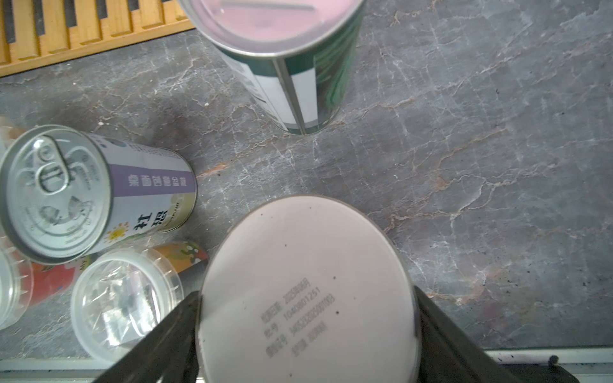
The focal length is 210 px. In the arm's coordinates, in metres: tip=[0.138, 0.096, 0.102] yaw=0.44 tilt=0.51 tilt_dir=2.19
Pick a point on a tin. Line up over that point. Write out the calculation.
Tin: at (90, 190)
Where the gripper would land: (303, 307)
Offset right in the image ≈ -0.126 m
Offset up in the image ≈ 0.048 m
Image right, in the arm's axes = (cos(yaw), sin(yaw)) = (cos(0.44), sin(0.44)) = (0.905, 0.426)
Image up, in the arm's axes = (-sin(yaw), cos(yaw)) = (-0.426, 0.905)
Move = offset right × image right + offset up × image up = -0.126 × (0.905, 0.426) + 0.048 × (-0.426, 0.905) = (-0.134, -0.010) m
Goal = tip + move = (0.138, 0.096) + (-0.134, -0.010) = (0.004, 0.086) m
Length of the move = √((-0.134)² + (-0.010)²) = 0.134 m
Lined up to begin with (within 0.02 m)? 0.134 ≥ 0.02, so no
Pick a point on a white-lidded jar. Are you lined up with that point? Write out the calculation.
White-lidded jar: at (128, 290)
Where the gripper would land: (303, 307)
Offset right in the image ≈ -0.118 m
Offset up in the image ≈ -0.012 m (measured parallel to the ground, though from here the point appears above the landing spot)
Image right, in the arm's axes = (cos(yaw), sin(yaw)) = (cos(0.44), sin(0.44)) = (0.905, 0.426)
Image up, in the arm's axes = (-sin(yaw), cos(yaw)) = (-0.426, 0.905)
Move = offset right × image right + offset up × image up = -0.118 × (0.905, 0.426) + (-0.012) × (-0.426, 0.905) = (-0.102, -0.061) m
Goal = tip + move = (0.138, 0.096) + (-0.102, -0.061) = (0.036, 0.035) m
Length of the move = √((-0.102)² + (-0.061)²) = 0.119 m
Lined up (within 0.02 m)? 0.119 ≥ 0.02, so no
